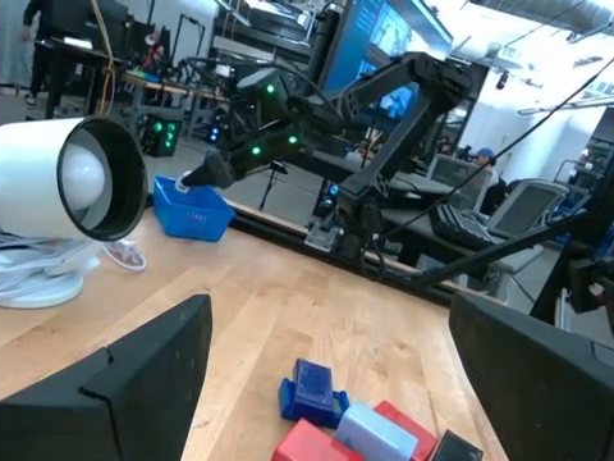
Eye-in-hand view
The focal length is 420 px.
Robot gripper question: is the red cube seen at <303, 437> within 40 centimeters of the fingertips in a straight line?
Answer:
yes
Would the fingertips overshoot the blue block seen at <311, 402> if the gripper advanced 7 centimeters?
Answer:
no
